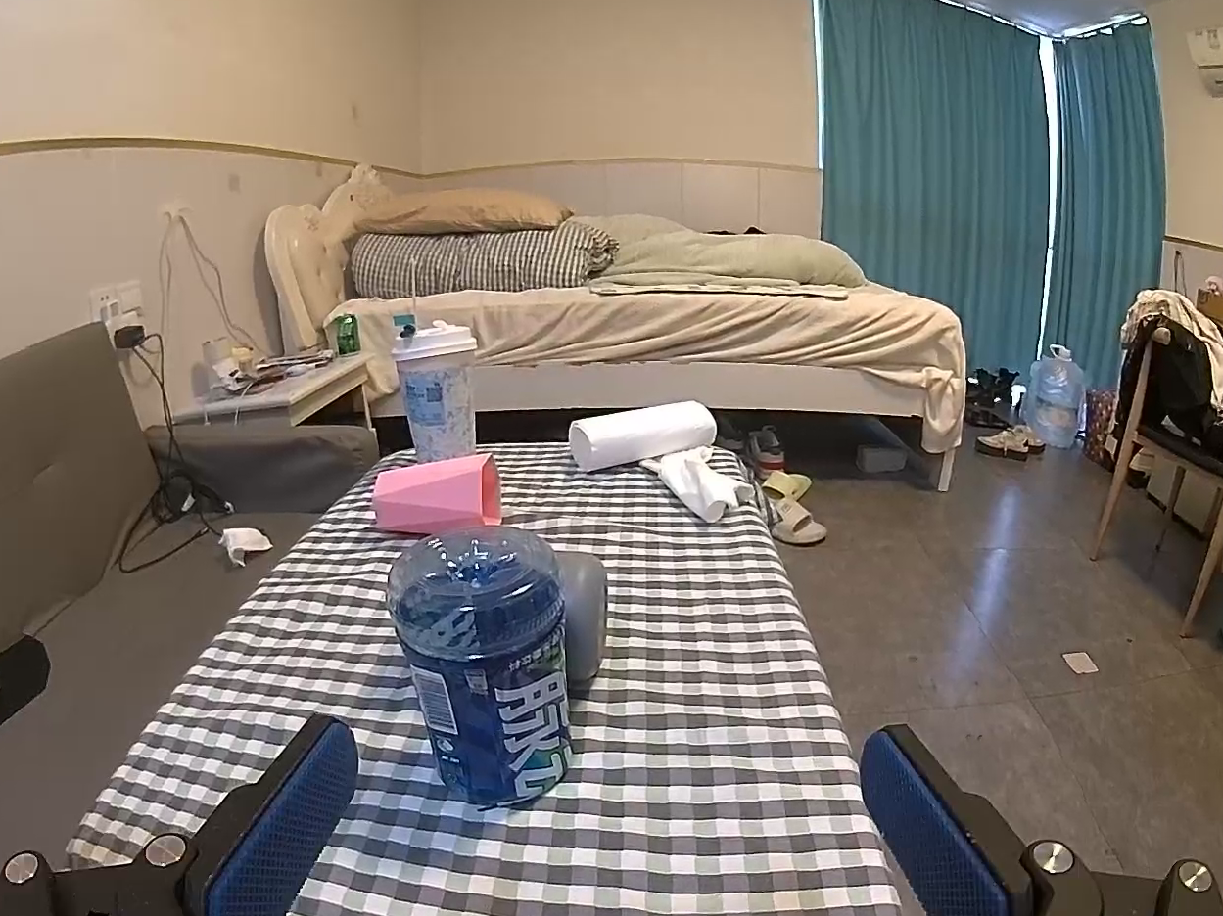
Prompt: Which direction, right or left as seen in the image, should the blue plastic bottle near [479, 595] be nudged to get it farther from the paper roll near [670, 428]?
Response: left

Prompt: Sweeping upward from the bottom border of the picture, would the blue plastic bottle near [479, 595] be reached after the paper roll near [670, 428]?
Response: no

Prompt: If an ultrasonic sensor beside the lens pinged both, which echo would return last: the blue plastic bottle near [479, 595] or the paper roll near [670, 428]?
Response: the paper roll

Prompt: Which direction, left or right in the image, do you nudge the paper roll near [670, 428] to move it nearer the blue plastic bottle near [479, 595]?
Response: left

Prompt: Cutting away the image from the bottom up, is the paper roll near [670, 428] gone before the blue plastic bottle near [479, 595]?
Response: no

Prompt: If a photographer sorted just the blue plastic bottle near [479, 595] and the paper roll near [670, 428] into near and far layers, would the paper roll near [670, 428] go in the foreground or the background?
Response: the background

